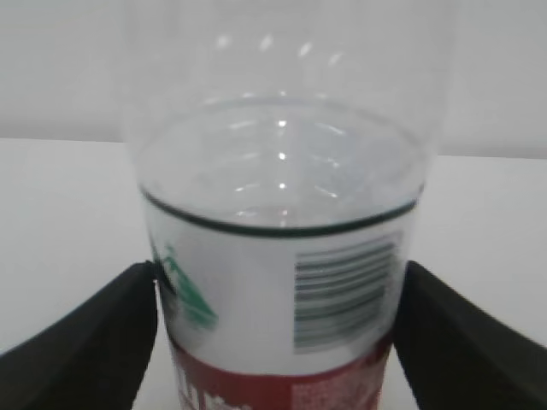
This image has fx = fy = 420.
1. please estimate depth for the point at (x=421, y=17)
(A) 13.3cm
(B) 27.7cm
B
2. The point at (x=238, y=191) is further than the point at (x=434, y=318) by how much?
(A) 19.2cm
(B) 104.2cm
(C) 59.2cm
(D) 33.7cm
A
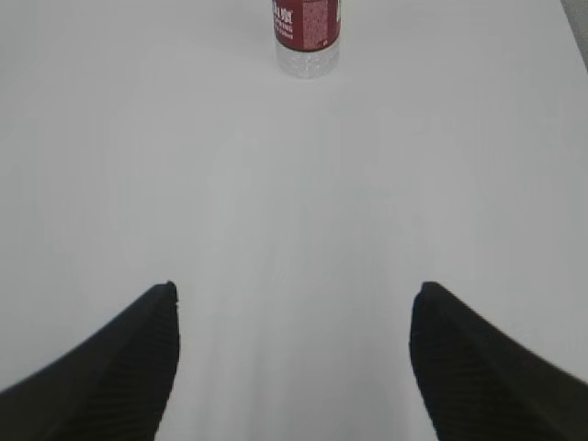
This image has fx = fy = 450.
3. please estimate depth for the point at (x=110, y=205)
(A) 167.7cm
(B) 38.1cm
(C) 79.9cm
B
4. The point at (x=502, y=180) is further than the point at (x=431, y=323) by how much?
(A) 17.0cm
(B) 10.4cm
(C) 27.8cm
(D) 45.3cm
C
